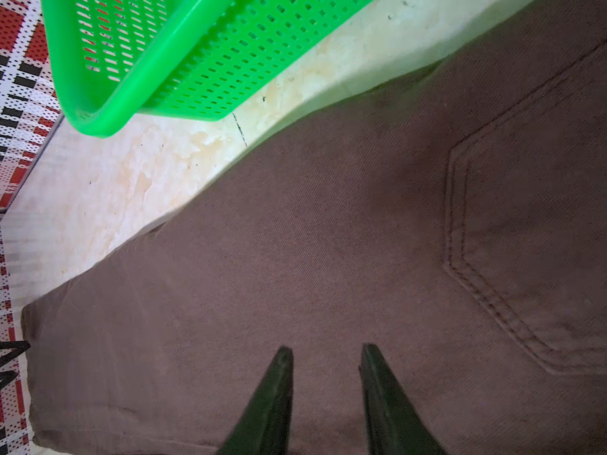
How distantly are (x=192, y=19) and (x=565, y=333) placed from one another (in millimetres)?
218

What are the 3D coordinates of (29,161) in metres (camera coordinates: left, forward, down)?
(0.590, 0.597, -0.134)

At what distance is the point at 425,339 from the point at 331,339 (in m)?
0.063

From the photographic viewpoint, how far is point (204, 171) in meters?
0.268

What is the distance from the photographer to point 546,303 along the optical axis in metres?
0.112

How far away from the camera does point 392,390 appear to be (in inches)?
2.74

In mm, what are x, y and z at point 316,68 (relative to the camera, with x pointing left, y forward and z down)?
(-11, 196, -115)

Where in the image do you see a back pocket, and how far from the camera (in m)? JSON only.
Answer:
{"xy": [548, 236], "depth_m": 0.109}

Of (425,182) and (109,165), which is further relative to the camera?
(109,165)

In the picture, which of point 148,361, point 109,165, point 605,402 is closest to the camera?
point 605,402

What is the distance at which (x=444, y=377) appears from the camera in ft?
0.444

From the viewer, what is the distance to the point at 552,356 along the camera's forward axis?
0.110 m

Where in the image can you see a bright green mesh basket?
(194,79)

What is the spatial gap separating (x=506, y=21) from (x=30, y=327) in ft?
2.656

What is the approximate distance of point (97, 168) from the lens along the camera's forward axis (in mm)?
399

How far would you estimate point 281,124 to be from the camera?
0.215 meters

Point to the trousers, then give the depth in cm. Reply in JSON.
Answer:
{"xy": [312, 255], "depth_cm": 17.6}

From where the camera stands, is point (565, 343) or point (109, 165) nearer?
point (565, 343)

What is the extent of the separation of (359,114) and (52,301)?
0.592 m

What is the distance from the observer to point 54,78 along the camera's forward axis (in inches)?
7.67
